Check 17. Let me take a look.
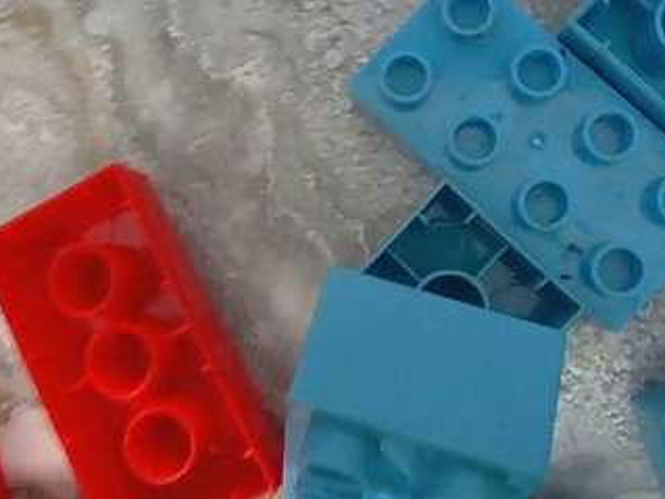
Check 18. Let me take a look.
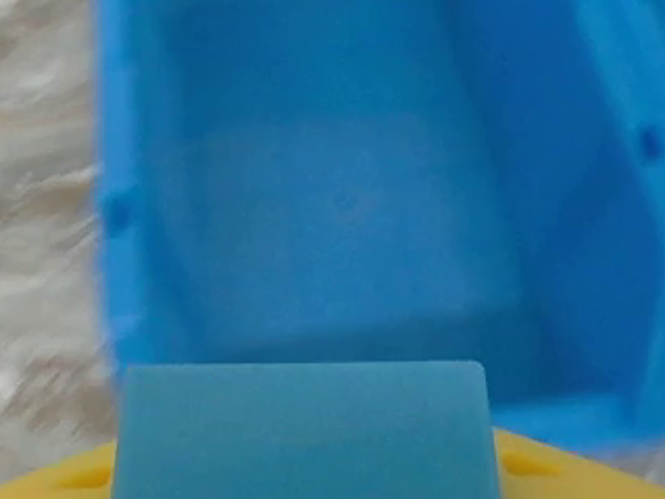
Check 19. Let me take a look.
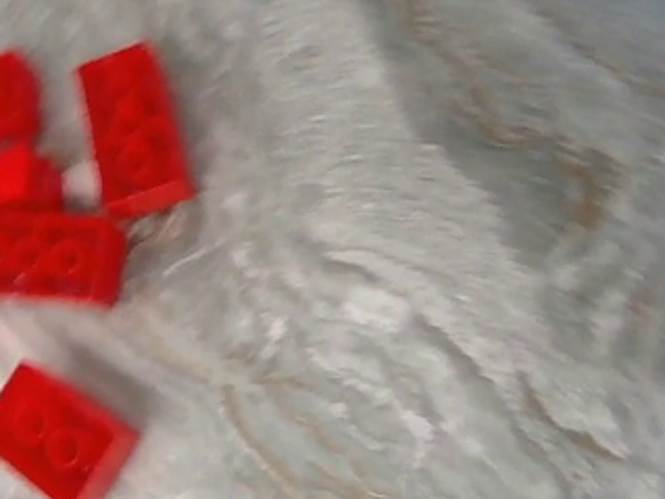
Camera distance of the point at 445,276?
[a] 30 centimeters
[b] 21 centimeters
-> [a] 30 centimeters
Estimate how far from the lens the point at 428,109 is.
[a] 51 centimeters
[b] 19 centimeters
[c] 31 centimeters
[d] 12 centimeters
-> [c] 31 centimeters
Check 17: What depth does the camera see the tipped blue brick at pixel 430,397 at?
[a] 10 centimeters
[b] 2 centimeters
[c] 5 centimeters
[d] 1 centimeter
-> [a] 10 centimeters
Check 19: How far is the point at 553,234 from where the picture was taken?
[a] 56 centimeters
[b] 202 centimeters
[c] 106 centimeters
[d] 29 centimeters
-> [d] 29 centimeters
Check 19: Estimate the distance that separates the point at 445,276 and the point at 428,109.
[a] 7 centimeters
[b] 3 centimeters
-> [a] 7 centimeters
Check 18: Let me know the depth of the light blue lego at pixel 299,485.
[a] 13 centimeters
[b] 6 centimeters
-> [b] 6 centimeters
